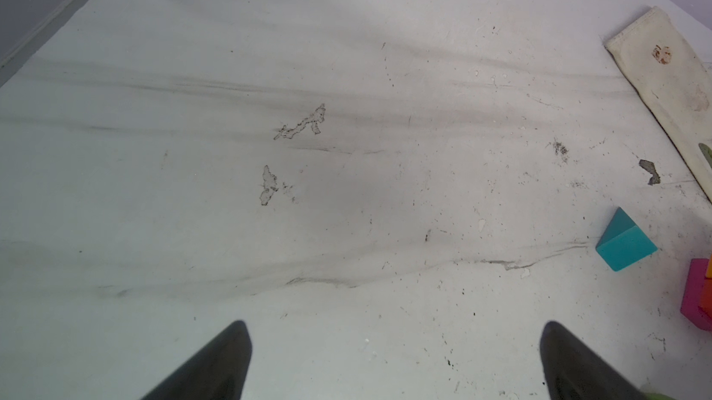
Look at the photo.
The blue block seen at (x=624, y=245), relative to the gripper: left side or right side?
right
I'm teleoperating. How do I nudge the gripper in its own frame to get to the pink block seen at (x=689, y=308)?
0.291 m right / 0.150 m down / 0.135 m forward
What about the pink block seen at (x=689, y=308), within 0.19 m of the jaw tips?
no
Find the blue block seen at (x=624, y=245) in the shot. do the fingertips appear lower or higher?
lower
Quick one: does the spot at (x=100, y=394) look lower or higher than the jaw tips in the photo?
lower
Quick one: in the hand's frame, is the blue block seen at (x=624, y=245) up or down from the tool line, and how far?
0.090 m down
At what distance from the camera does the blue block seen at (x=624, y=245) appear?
about 0.272 m
